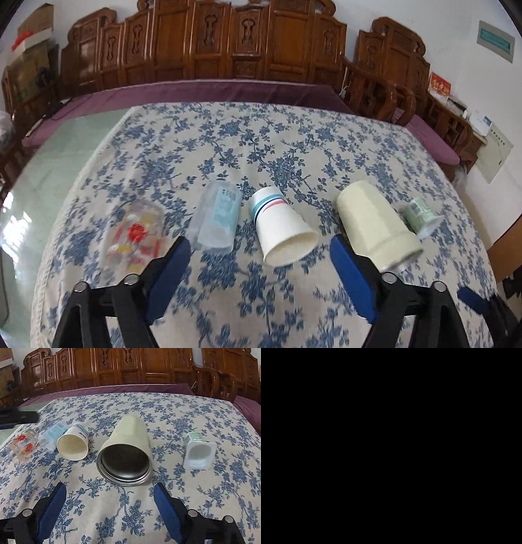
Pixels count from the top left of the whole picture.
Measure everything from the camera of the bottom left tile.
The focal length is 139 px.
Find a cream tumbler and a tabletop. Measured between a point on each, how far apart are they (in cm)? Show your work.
Cream tumbler: at (126, 453), depth ≈ 23.5 cm
Tabletop: at (223, 500), depth ≈ 17.3 cm
Difference across the image ≈ 19.5 cm
Depth difference = 23.5 - 17.3 = 6.2 cm
Total distance = √(difference across the image² + depth difference²) = √(19.5² + 6.2²) = 20.5 cm
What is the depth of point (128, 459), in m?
0.245
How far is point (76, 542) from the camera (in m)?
0.174
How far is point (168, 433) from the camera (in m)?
0.344
